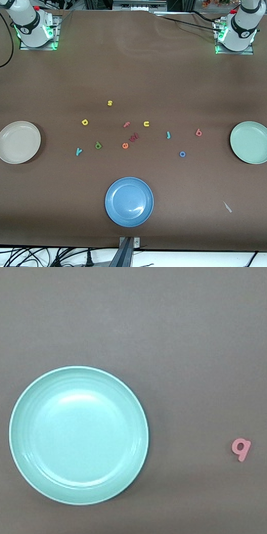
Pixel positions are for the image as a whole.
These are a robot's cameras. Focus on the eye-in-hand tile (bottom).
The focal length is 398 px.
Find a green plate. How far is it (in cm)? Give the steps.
Pixel: (79, 435)
Endpoints: (8, 435), (148, 435)
Apparent size = 148 - 8 = 140 px
Actual size: about 19.8 cm
Depth = focal length * actual size / apparent size = 398 * 19.8 / 140 = 56.3 cm
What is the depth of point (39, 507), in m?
0.603
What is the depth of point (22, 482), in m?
0.597
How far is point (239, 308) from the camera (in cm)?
55.6
